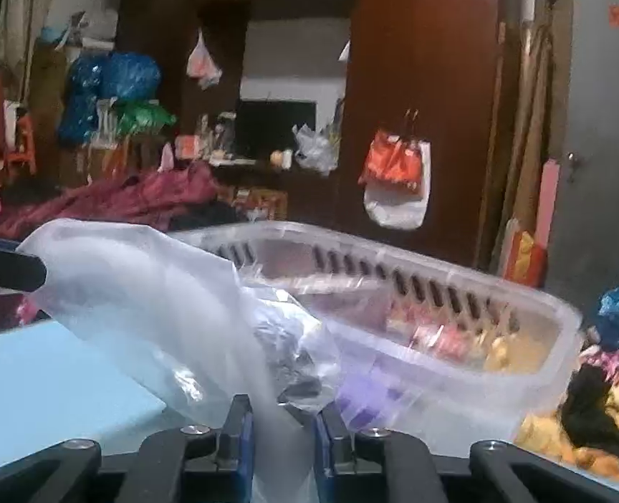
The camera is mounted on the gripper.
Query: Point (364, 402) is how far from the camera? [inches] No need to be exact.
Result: Its depth is about 11 in.
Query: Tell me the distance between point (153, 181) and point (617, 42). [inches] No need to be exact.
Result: 90 in
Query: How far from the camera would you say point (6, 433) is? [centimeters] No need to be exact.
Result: Roughly 32 cm.
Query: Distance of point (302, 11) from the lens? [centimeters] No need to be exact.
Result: 308 cm.
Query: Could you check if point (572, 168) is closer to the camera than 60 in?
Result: nope
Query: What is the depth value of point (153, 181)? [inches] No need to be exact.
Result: 65 in or so.
